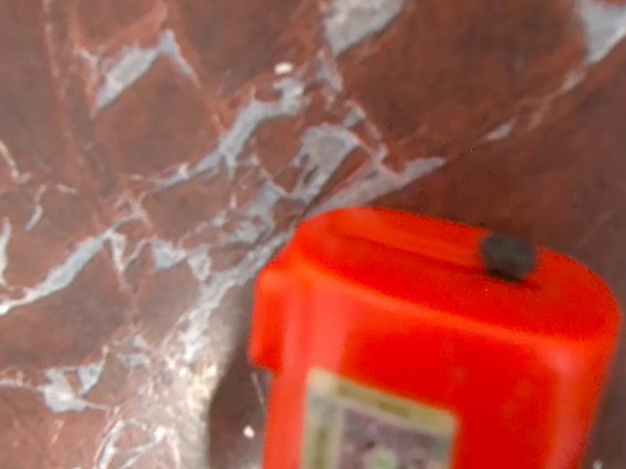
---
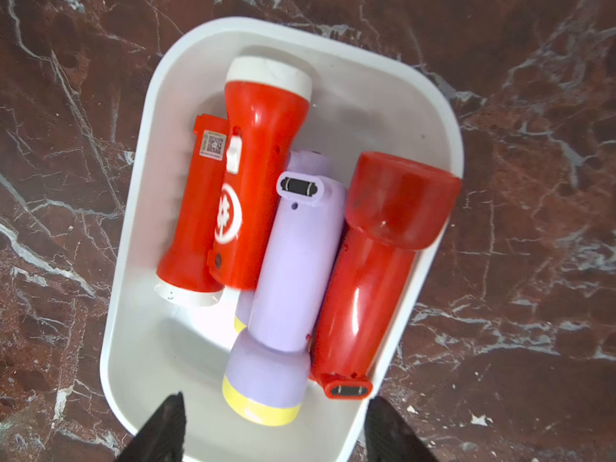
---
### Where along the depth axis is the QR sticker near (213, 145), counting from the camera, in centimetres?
Its depth is about 18.6 centimetres.

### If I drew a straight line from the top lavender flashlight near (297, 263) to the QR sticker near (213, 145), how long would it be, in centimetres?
Approximately 8.9 centimetres.

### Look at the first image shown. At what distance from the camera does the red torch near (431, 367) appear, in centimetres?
About 5.5 centimetres.

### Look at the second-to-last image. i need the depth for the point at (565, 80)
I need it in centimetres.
Maybe 6.9 centimetres.

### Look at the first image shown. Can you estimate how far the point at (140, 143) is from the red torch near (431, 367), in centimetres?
Looks like 5.4 centimetres.

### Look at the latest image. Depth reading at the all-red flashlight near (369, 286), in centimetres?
It's roughly 15.3 centimetres from the lens.

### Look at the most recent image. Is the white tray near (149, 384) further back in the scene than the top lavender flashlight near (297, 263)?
yes

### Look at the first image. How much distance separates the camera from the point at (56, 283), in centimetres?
Estimated at 10.0 centimetres.

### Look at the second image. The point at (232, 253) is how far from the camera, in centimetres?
The camera is 16.9 centimetres from the point at (232, 253).

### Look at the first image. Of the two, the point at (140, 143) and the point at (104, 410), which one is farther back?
The point at (104, 410) lies farther out.

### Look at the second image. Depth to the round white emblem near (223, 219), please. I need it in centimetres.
That's 17.2 centimetres.

